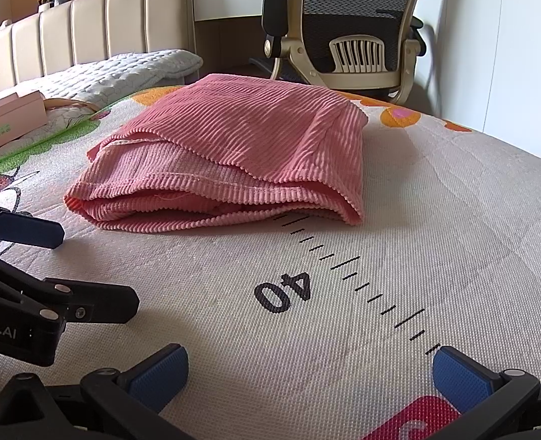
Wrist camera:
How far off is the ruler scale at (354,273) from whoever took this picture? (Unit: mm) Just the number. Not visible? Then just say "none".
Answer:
197
